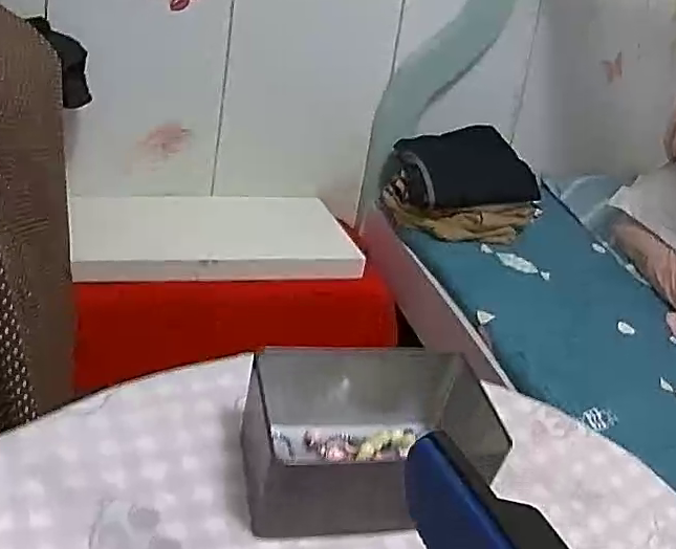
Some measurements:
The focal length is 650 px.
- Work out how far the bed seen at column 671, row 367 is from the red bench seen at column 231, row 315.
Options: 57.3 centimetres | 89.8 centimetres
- 89.8 centimetres
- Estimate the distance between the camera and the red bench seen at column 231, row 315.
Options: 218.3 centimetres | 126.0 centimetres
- 126.0 centimetres
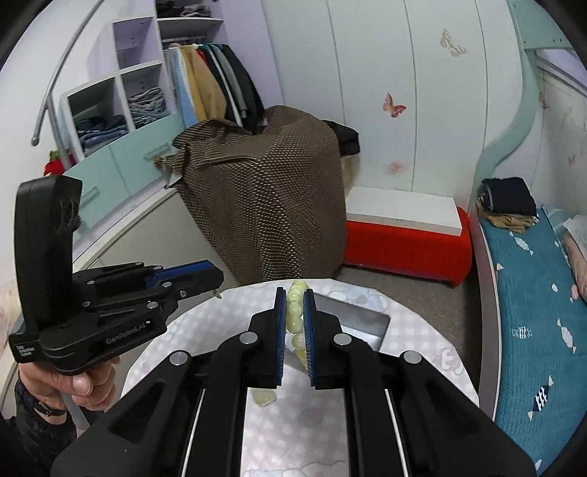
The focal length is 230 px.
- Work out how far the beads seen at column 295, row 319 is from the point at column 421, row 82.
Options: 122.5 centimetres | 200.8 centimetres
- 122.5 centimetres
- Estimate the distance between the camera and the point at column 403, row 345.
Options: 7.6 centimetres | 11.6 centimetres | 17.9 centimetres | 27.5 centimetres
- 27.5 centimetres
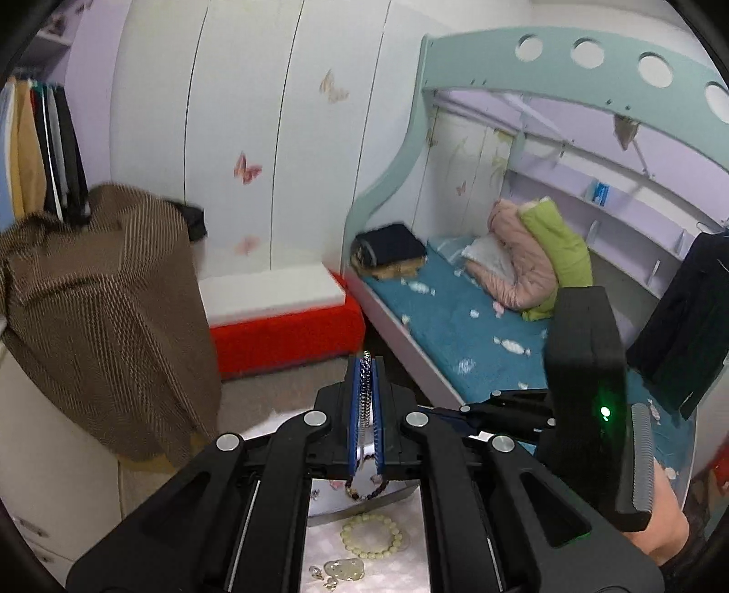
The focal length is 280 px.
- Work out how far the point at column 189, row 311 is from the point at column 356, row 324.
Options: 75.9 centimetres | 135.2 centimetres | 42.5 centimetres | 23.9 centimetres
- 75.9 centimetres
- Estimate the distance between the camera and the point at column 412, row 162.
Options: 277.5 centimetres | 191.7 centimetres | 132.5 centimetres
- 132.5 centimetres
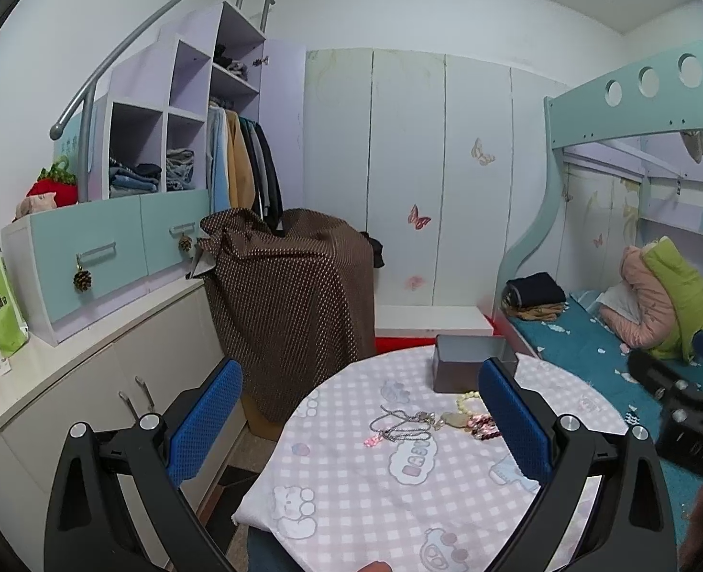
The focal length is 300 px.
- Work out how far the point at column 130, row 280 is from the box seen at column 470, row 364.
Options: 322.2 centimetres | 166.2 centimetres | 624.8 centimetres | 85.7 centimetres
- 85.7 centimetres
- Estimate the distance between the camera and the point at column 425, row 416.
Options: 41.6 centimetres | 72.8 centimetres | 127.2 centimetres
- 41.6 centimetres
